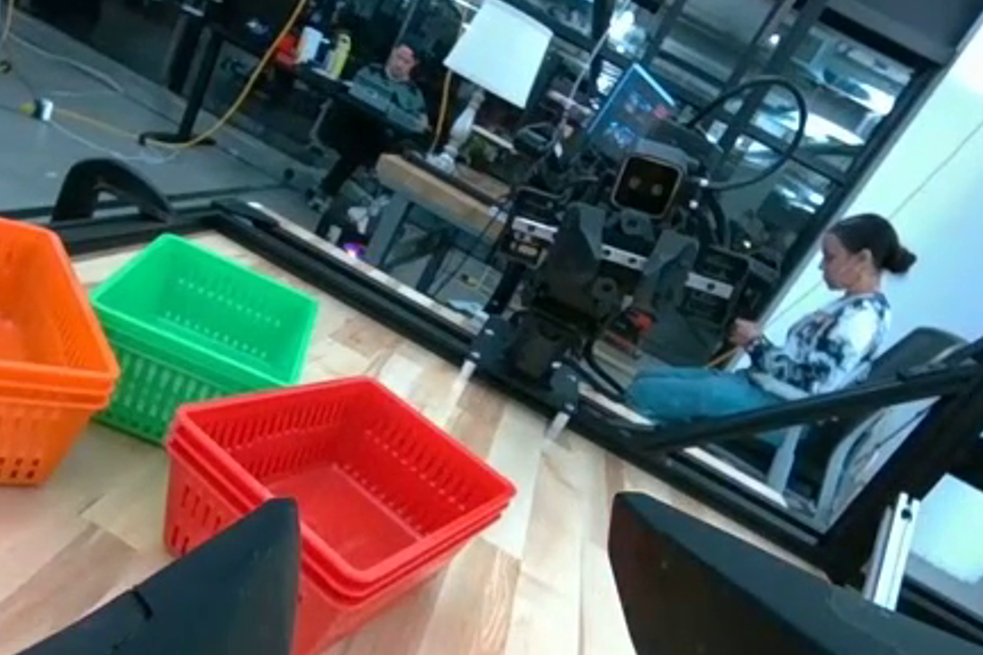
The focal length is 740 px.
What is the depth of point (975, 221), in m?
2.96
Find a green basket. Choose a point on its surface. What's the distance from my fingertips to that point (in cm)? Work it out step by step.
Where the fingertips would meet: at (455, 530), depth ≈ 11.0 cm
Green basket: at (205, 324), depth ≈ 51.7 cm
Forward = object depth - fingertip depth = 51.7 - 11.0 = 40.7 cm
Right of the fingertips ≈ -13.7 cm
Down from the fingertips ≈ -7.3 cm
Straight-line distance = sqrt(forward^2 + right^2 + down^2) = sqrt(40.7^2 + (-13.7)^2 + (-7.3)^2) = 43.6 cm
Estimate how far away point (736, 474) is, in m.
0.84
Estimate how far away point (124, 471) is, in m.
0.38
